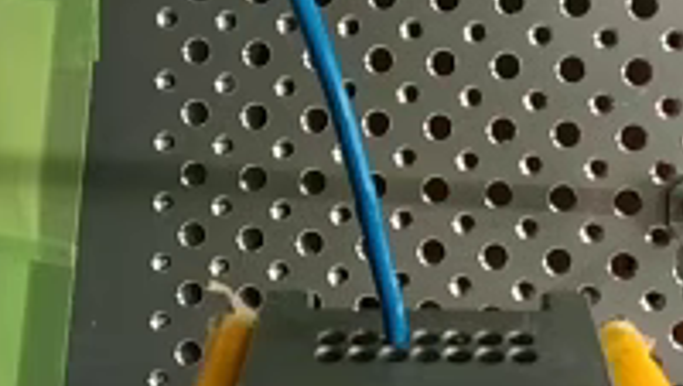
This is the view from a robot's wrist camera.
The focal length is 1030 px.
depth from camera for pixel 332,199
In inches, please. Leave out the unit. 13.1
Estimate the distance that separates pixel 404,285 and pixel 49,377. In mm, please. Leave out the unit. 127
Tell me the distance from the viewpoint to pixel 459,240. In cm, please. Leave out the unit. 32.5
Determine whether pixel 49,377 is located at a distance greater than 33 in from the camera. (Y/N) N
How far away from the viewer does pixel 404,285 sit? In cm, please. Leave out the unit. 33.4
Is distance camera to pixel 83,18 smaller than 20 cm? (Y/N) N
